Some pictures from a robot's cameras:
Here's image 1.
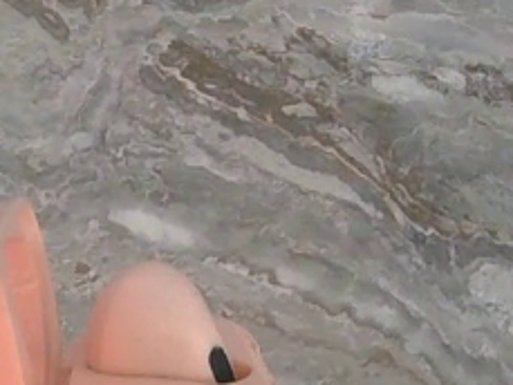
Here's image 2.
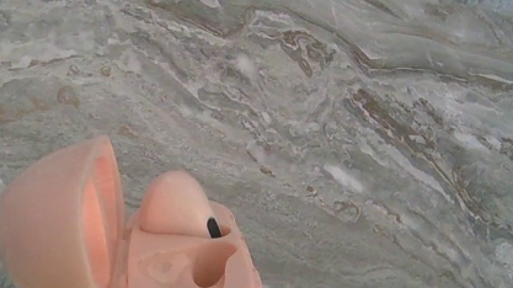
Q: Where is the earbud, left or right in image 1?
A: Left.
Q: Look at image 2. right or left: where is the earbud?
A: Left.
